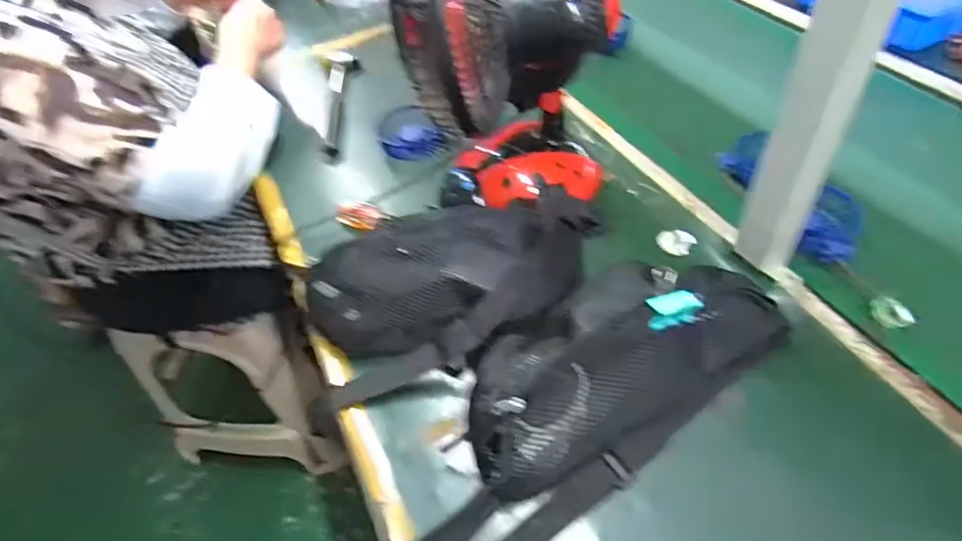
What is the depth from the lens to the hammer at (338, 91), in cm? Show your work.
Edges: (341, 50), (338, 160)
Actual size across the line of sight ≈ 16.2 cm
Size in pixels = √((341 - 338)² + (160 - 50)²) = 110 px
Focal length ≈ 570 px
Depth = focal length · actual size / size in pixels = 570 · 16.2 / 110 = 83.9 cm
